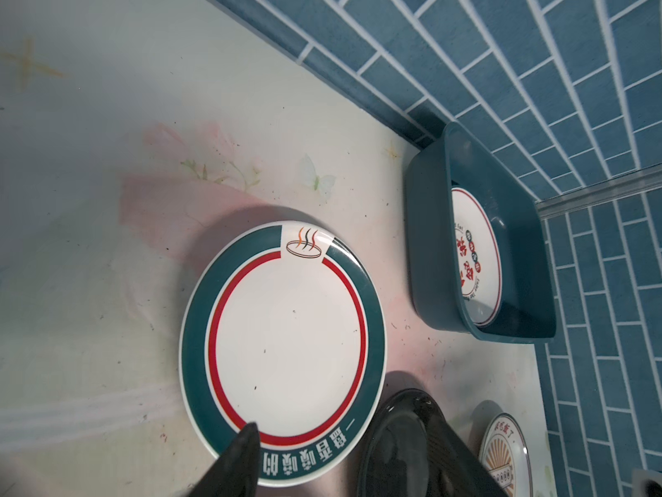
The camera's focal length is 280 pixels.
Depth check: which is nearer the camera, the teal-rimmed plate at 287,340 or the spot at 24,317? spot at 24,317
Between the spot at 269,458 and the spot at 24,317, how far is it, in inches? 6.3
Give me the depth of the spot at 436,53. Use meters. 0.320
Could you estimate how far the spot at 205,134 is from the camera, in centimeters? 22.4
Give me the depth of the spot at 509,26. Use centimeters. 29.3
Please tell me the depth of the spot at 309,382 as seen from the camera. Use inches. 9.0
